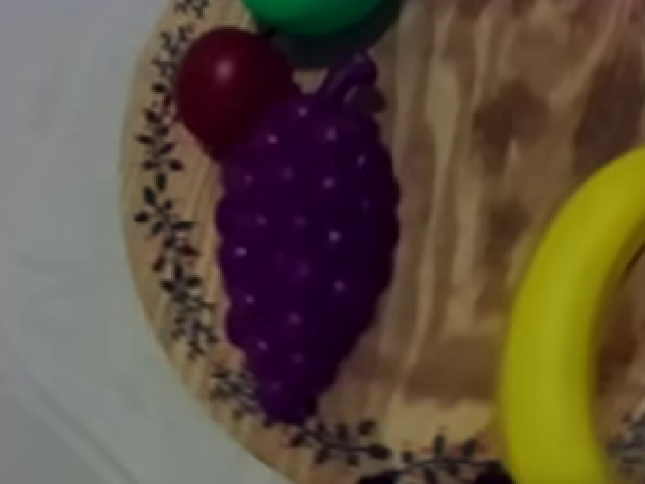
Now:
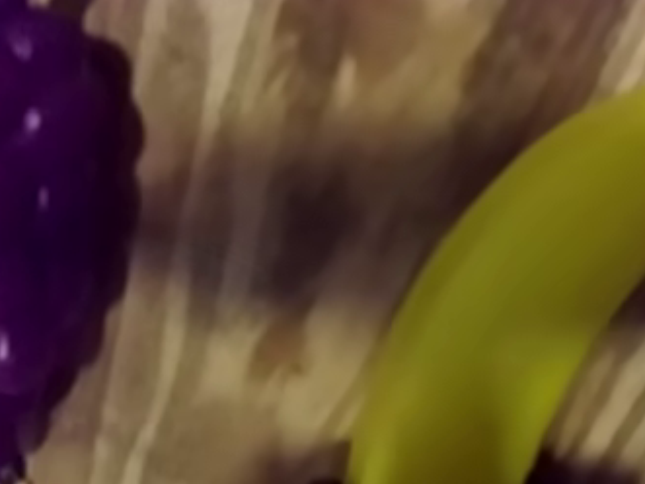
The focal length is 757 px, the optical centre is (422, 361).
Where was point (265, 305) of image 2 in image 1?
[481, 275]
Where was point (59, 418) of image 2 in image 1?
[344, 367]
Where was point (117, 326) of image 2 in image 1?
[386, 303]
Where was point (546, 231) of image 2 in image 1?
[627, 185]
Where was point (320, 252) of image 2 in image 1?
[511, 240]
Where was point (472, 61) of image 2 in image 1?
[576, 133]
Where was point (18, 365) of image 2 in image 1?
[349, 291]
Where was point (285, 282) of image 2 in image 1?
[493, 258]
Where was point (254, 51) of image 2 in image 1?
[461, 143]
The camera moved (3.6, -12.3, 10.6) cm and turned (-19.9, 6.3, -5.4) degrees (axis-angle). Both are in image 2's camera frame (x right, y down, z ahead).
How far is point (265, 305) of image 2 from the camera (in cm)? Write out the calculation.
Match in image 1: (481, 275)
Lens distortion: small
Without the rotation = (481, 275) rotated by (19.9, -6.3, 5.4) degrees = (421, -11)
Disparity in y = -11 - 305 = -316 px
Pixels from centre = -11 - 361 = -372 px
Depth = (focal length · move down - pixels from centre · move ahead) / disparity = (757 · (-12.3) - (-372) · 10.6) / (-316) = (-9311.1 - (-3943.2)) / (-316) = -5367.9 / (-316) = 17.0 cm
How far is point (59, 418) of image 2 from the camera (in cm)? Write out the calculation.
Match in image 1: (344, 367)
Lens distortion: too large to triangulate
Depth by eye ≈ 18.2 cm
